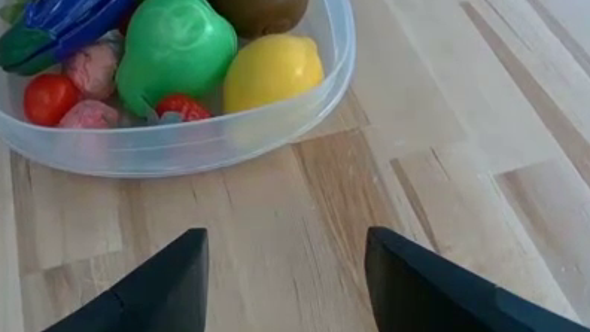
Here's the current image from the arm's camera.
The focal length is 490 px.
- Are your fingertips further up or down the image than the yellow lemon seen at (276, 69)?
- down
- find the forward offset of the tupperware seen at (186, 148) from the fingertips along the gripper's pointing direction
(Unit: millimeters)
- approximately 100 mm
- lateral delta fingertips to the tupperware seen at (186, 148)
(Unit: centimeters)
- left 3.6 cm
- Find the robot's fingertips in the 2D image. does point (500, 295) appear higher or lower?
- lower
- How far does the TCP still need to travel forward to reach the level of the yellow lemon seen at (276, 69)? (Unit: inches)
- approximately 4.4 in
